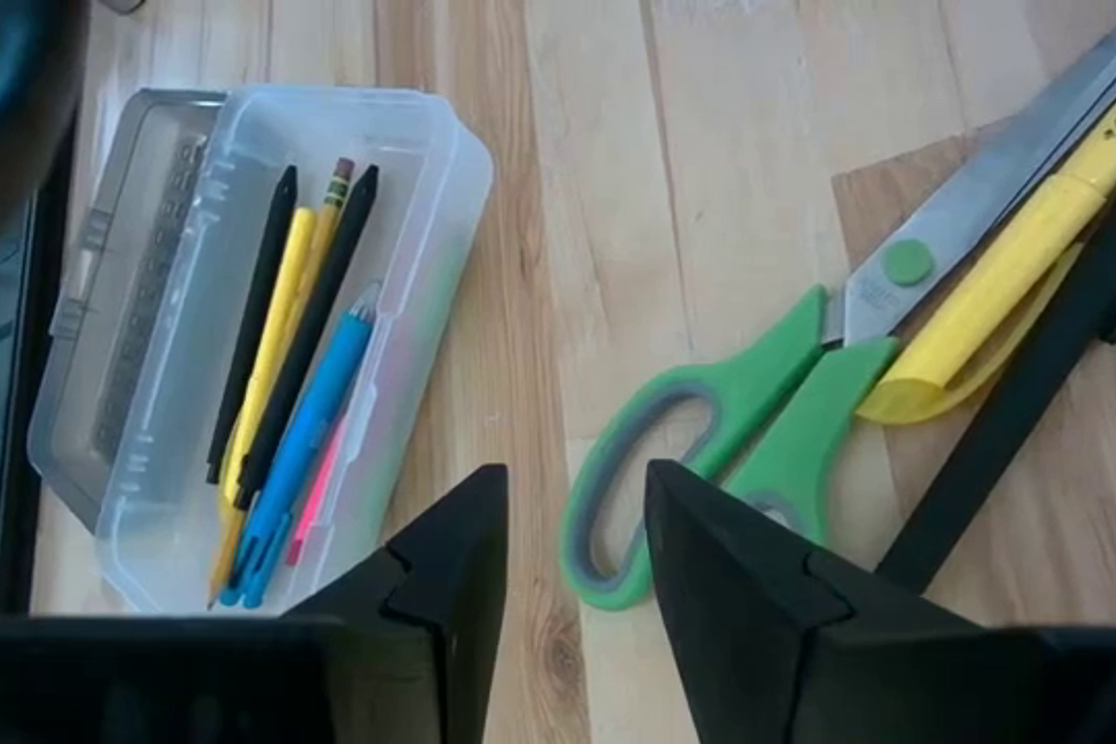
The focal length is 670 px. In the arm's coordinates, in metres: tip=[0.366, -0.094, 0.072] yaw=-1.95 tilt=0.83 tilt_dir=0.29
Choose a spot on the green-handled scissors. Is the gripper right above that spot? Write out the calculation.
Green-handled scissors: pixel (788, 368)
Spot straight below the gripper: (734, 519)
Offset right in the image ≈ 0.020 m
Offset up in the image ≈ 0.035 m
Image right, in the arm's axes = (cos(yaw), sin(yaw)) = (cos(-1.95), sin(-1.95)) = (-0.370, -0.929)
Image up, in the arm's axes = (-sin(yaw), cos(yaw)) = (0.929, -0.370)
Move = offset right · image right + offset up · image up = 0.020 · (-0.370, -0.929) + 0.035 · (0.929, -0.370) = (0.025, -0.032) m
Target = tip + move = (0.366, -0.094) + (0.025, -0.032) = (0.391, -0.126) m
Length of the move = √(0.025² + (-0.032)²) = 0.041 m
Lined up (within 0.02 m)? 0.041 ≥ 0.02, so no
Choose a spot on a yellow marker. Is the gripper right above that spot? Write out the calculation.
Yellow marker: pixel (912, 395)
Spot straight below the gripper: (734, 519)
Offset right in the image ≈ 0.045 m
Offset up in the image ≈ 0.024 m
Image right, in the arm's axes = (cos(yaw), sin(yaw)) = (cos(-1.95), sin(-1.95)) = (-0.370, -0.929)
Image up, in the arm's axes = (-sin(yaw), cos(yaw)) = (0.929, -0.370)
Move = offset right · image right + offset up · image up = 0.045 · (-0.370, -0.929) + 0.024 · (0.929, -0.370) = (0.006, -0.051) m
Target = tip + move = (0.366, -0.094) + (0.006, -0.051) = (0.372, -0.145) m
Length of the move = √(0.006² + (-0.051)²) = 0.051 m
Lined up (within 0.02 m)? 0.051 ≥ 0.02, so no
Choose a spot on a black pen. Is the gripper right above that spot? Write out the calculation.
Black pen: pixel (288, 187)
Spot straight below the gripper: (734, 519)
Offset right in the image ≈ -0.176 m
Offset up in the image ≈ 0.148 m
Image right, in the arm's axes = (cos(yaw), sin(yaw)) = (cos(-1.95), sin(-1.95)) = (-0.370, -0.929)
Image up, in the arm's axes = (-sin(yaw), cos(yaw)) = (0.929, -0.370)
Move = offset right · image right + offset up · image up = -0.176 · (-0.370, -0.929) + 0.148 · (0.929, -0.370) = (0.203, 0.109) m
Target = tip + move = (0.366, -0.094) + (0.203, 0.109) = (0.569, 0.015) m
Length of the move = √(0.203² + 0.109²) = 0.230 m
Lined up (within 0.02 m)? 0.230 ≥ 0.02, so no
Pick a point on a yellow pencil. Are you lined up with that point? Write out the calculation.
Yellow pencil: pixel (273, 344)
Spot straight below the gripper: (734, 519)
Offset right in the image ≈ -0.183 m
Offset up in the image ≈ 0.078 m
Image right, in the arm's axes = (cos(yaw), sin(yaw)) = (cos(-1.95), sin(-1.95)) = (-0.370, -0.929)
Image up, in the arm's axes = (-sin(yaw), cos(yaw)) = (0.929, -0.370)
Move = offset right · image right + offset up · image up = -0.183 · (-0.370, -0.929) + 0.078 · (0.929, -0.370) = (0.140, 0.141) m
Target = tip + move = (0.366, -0.094) + (0.140, 0.141) = (0.506, 0.047) m
Length of the move = √(0.140² + 0.141²) = 0.199 m
Lined up (within 0.02 m)? 0.199 ≥ 0.02, so no
